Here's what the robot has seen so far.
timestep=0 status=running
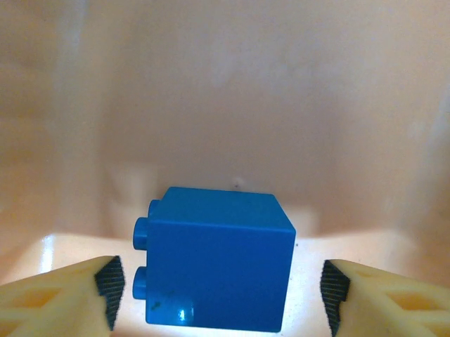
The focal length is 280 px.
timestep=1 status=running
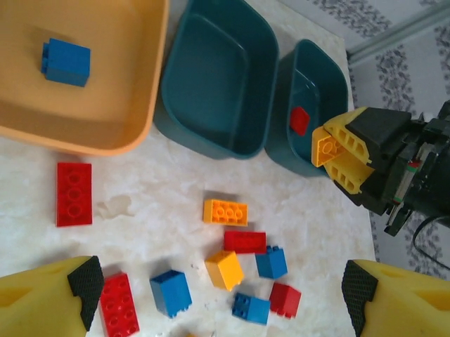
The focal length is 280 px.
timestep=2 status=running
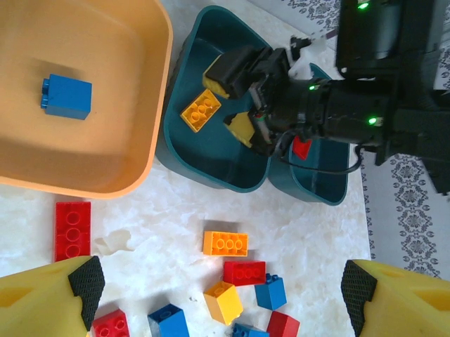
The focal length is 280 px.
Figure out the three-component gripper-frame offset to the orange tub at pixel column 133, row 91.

Left: 112 mm, up: 9 mm, forward: 287 mm

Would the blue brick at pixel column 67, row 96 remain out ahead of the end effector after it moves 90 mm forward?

Yes

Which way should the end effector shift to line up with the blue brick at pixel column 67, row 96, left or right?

Left

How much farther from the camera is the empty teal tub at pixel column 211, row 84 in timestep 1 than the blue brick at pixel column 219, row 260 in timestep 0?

358 mm

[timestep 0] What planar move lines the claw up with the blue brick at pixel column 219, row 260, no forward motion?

Left: 1 mm, up: 19 mm

